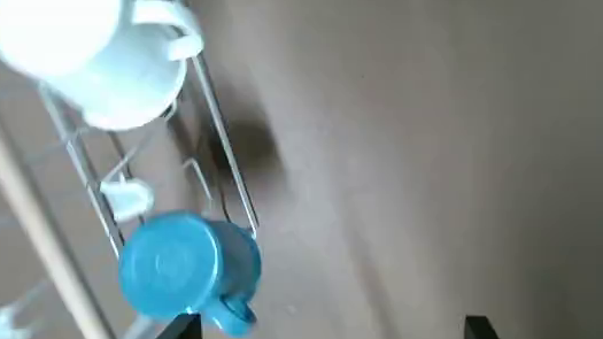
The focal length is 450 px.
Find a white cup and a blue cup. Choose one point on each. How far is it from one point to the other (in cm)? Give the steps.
White cup: at (99, 40), depth ≈ 21.1 cm
Blue cup: at (188, 266), depth ≈ 26.7 cm
Difference across the image ≈ 12.0 cm
Depth difference = 26.7 − 21.1 = 5.6 cm
Total distance = √(difference across the image² + depth difference²) = √(12.0² + 5.6²) = 13.2 cm
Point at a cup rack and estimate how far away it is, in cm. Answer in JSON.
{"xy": [223, 144], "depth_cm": 39.8}
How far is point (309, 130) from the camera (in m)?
0.401
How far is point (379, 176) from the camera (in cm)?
42.0
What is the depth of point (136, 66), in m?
0.238
